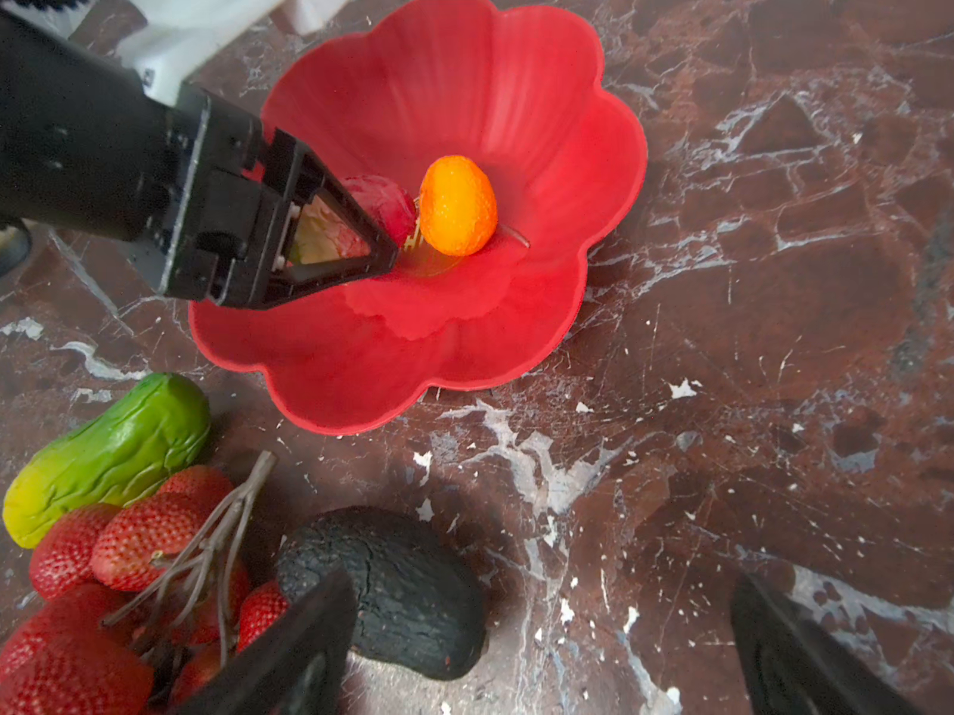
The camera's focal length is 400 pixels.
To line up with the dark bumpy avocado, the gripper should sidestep left.
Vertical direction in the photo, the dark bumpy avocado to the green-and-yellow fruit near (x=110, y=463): up.
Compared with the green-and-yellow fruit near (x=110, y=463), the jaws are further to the right in the image.
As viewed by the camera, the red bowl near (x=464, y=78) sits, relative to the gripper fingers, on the left.
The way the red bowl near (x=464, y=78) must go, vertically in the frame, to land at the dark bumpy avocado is down.
